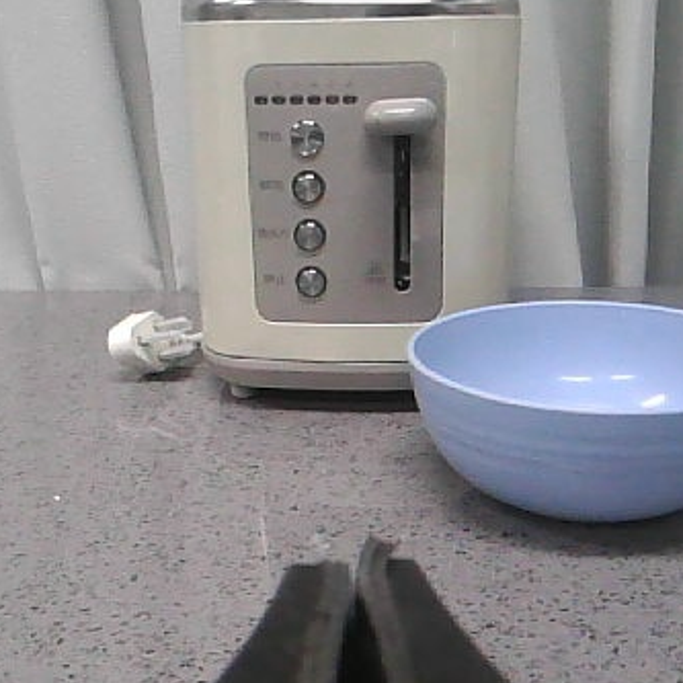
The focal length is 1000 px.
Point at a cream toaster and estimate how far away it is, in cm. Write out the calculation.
Position in the image: (349, 183)
Opposite edges: (195, 193), (511, 190)
Size in pixels = √((511 − 195)² + (193 − 190)²) = 316 px
Real size ≈ 13.7 cm
Distance from the camera = focal length × real size / size in pixels = 1000 × 13.7 / 316 = 43.4 cm
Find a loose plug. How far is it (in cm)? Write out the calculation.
Position in the image: (148, 341)
Opposite edges: (154, 312), (154, 372)
Size in pixels = 372 − 312 = 60 px
Real size ≈ 3.1 cm
Distance from the camera = focal length × real size / size in pixels = 1000 × 3.1 / 60 = 51.7 cm
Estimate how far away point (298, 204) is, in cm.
42.6
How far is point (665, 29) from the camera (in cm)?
65.8
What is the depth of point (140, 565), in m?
0.33
